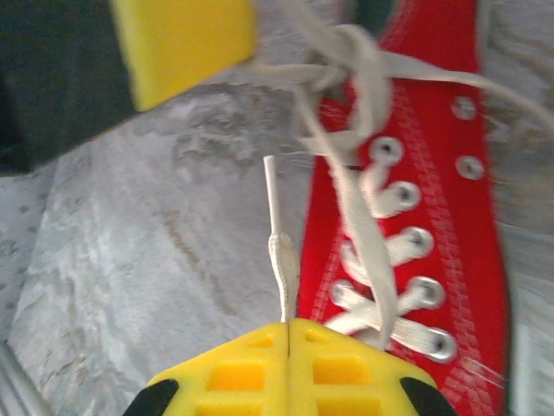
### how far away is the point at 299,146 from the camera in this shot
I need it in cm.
22.0 centimetres

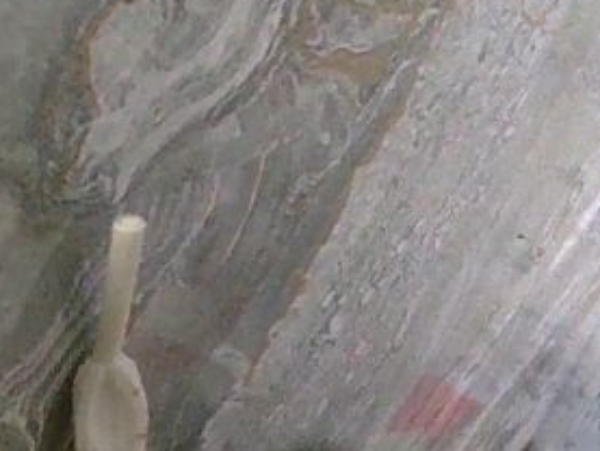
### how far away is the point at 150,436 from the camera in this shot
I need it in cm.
10.6 centimetres

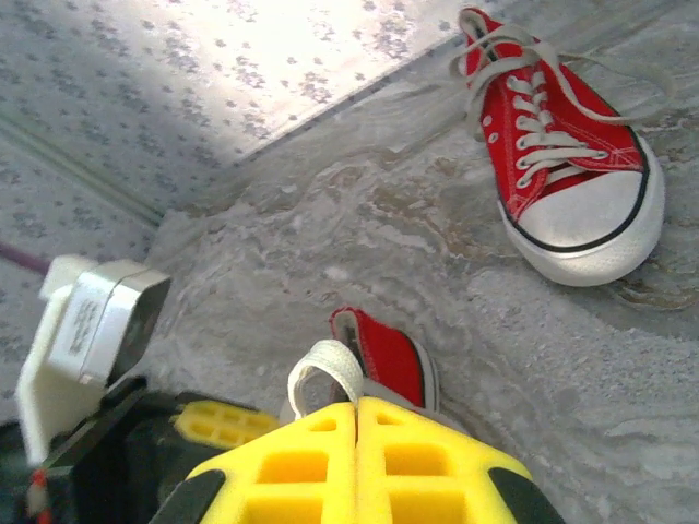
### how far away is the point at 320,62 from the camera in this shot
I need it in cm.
52.3 centimetres

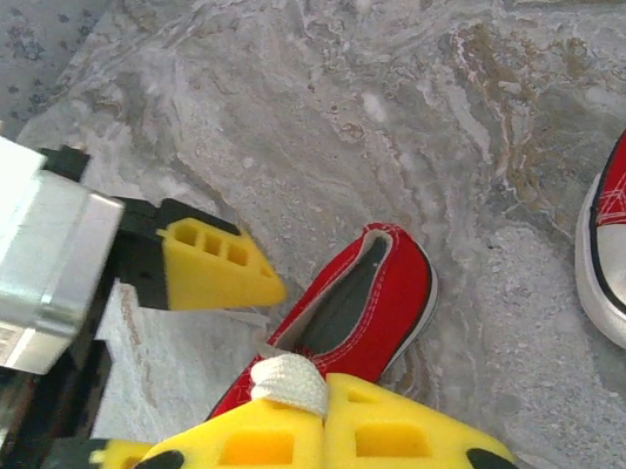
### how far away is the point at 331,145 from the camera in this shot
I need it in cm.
35.5 centimetres

